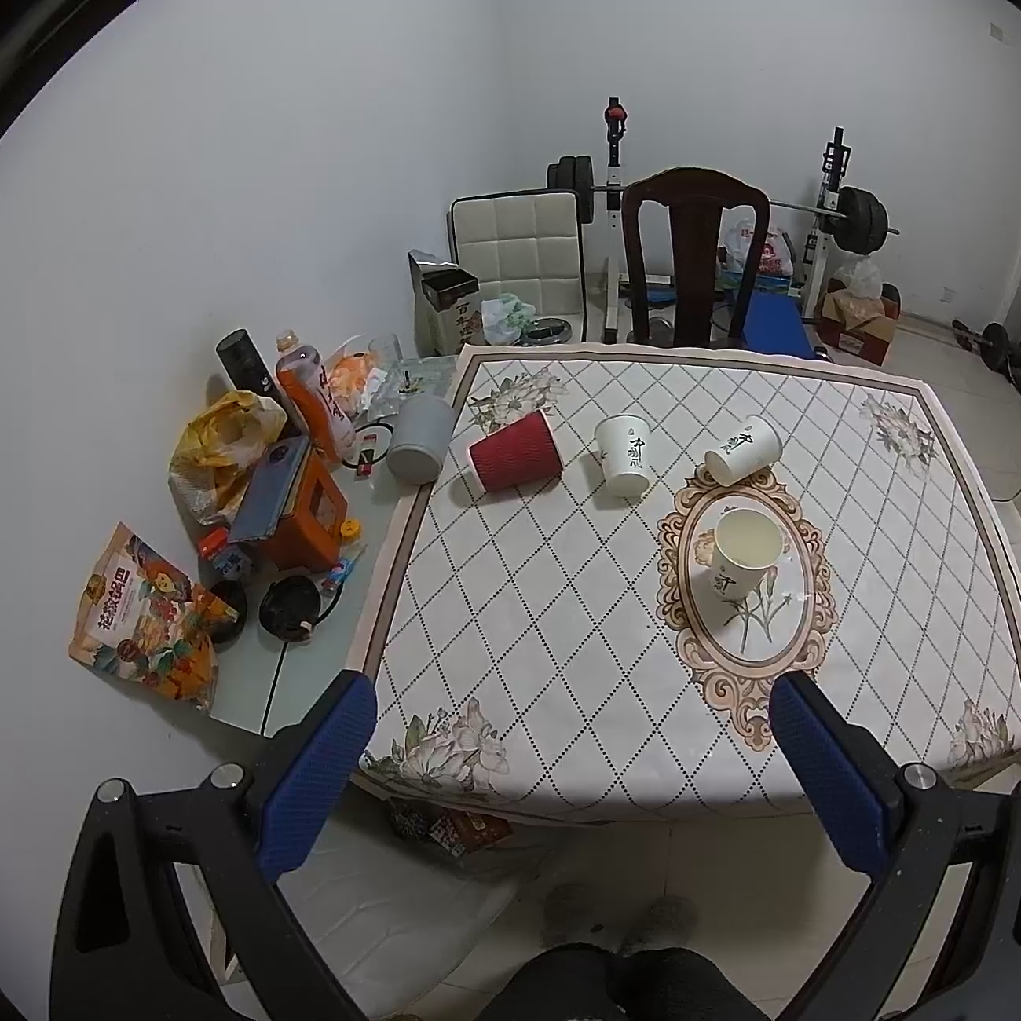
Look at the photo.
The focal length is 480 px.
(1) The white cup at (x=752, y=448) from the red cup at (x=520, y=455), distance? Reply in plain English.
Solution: The real-world distance between the white cup at (x=752, y=448) and the red cup at (x=520, y=455) is approximately 29.5cm.
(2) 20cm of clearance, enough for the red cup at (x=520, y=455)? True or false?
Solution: true
